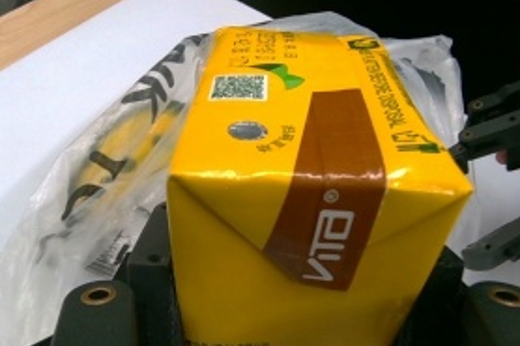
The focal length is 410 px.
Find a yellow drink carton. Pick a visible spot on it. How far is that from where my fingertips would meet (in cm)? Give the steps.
Where the fingertips would meet: at (270, 245), depth ≈ 11.2 cm
Yellow drink carton: at (320, 187), depth ≈ 5.8 cm
Ahead = object depth − fingertip depth = 5.8 − 11.2 = -5.4 cm
Right of the fingertips ≈ 0.2 cm
Down from the fingertips ≈ -1.1 cm
Straight-line distance = √(ahead² + right² + down²) = √((-5.4)² + 0.2² + (-1.1)²) = 5.5 cm
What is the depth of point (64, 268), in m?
0.206
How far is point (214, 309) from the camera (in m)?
0.075
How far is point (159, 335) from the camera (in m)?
0.080
